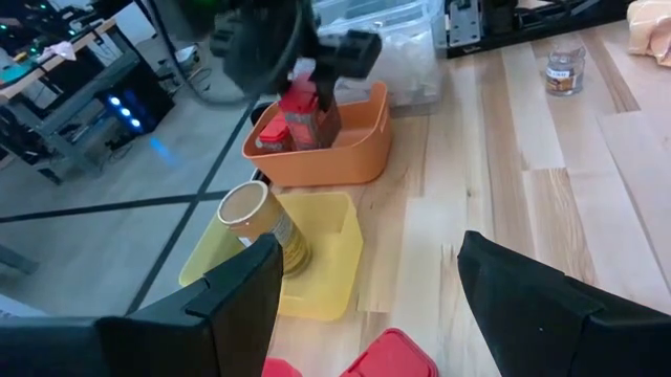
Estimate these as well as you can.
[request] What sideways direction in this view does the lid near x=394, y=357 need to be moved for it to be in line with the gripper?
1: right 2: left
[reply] 2: left
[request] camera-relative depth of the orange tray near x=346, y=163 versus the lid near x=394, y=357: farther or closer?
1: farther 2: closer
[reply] 1: farther
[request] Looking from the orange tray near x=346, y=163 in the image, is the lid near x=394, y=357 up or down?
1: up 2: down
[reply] 2: down
